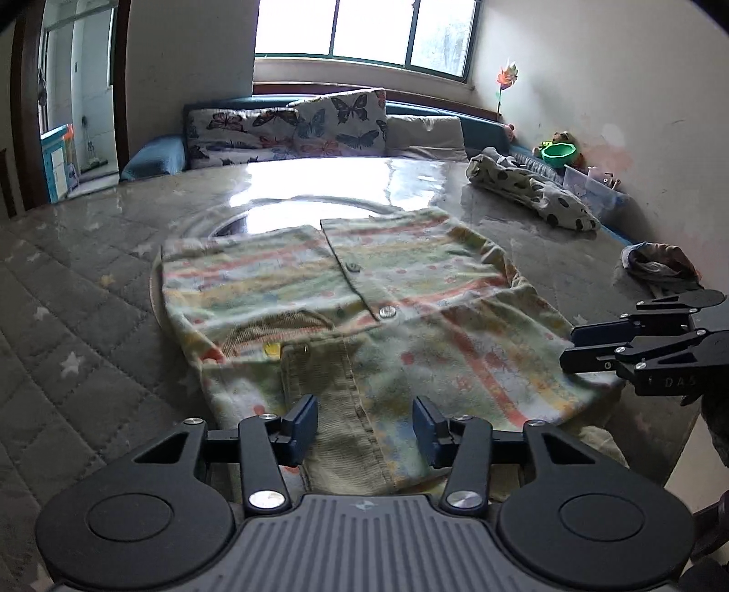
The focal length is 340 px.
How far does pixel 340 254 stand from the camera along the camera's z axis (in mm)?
317

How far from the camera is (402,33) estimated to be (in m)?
2.164

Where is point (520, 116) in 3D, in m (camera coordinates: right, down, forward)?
(1.282, -1.706, 2.231)

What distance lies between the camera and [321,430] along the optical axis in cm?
16.0

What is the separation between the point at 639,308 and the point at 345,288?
25.9 cm

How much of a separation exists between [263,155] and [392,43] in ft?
6.150

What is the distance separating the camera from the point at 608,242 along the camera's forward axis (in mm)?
518

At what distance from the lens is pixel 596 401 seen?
0.194 metres

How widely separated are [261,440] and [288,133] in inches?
74.04

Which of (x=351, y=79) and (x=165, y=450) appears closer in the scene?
(x=165, y=450)

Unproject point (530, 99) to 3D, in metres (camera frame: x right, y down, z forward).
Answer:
(1.323, -1.792, 2.053)

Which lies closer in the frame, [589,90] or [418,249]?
[418,249]

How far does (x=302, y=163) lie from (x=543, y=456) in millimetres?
619

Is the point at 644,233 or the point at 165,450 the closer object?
the point at 165,450

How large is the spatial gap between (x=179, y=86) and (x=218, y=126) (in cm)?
42.6

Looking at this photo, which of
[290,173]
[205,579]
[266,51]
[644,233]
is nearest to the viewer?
[205,579]

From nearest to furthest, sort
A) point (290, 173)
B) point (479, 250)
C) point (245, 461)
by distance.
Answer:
point (245, 461), point (479, 250), point (290, 173)

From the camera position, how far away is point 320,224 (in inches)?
14.59

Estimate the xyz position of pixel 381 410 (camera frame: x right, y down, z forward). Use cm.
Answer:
(0.8, 4.6, 17.2)

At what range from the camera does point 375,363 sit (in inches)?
7.62

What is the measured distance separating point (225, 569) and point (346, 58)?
3117 millimetres

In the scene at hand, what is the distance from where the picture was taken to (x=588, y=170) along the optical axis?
1.656m

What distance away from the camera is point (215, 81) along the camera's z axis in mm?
1436
